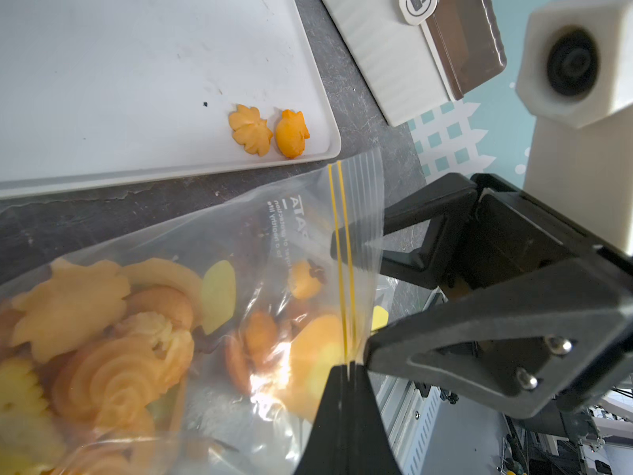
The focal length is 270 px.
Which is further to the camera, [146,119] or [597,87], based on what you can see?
[146,119]

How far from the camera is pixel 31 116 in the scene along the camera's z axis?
0.494 feet

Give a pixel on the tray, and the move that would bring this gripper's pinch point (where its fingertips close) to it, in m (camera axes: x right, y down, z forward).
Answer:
(86, 82), offset (-0.145, -0.134, 0.074)

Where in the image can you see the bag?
(225,222)

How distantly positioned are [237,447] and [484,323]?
0.178 m

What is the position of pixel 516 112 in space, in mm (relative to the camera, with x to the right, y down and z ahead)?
(430, -252, 521)

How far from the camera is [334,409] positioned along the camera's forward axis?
0.239ft

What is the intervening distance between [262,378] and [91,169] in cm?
15.9

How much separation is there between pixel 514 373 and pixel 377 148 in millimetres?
421

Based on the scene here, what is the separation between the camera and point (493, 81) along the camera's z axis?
20.91 inches

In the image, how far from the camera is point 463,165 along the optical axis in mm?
608

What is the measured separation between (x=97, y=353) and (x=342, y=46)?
496mm

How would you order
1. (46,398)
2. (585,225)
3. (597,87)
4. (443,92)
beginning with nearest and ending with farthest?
(597,87) < (585,225) < (46,398) < (443,92)

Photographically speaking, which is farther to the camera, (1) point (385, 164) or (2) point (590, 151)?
(1) point (385, 164)

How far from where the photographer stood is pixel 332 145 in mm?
345

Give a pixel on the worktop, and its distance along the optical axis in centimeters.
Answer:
(44, 222), 14.8 centimeters

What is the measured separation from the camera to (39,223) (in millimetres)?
147

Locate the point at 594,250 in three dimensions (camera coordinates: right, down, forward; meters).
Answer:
(0.099, 0.004, 0.084)

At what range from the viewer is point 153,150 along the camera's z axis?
189 millimetres

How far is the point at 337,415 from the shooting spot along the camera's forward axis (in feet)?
0.233
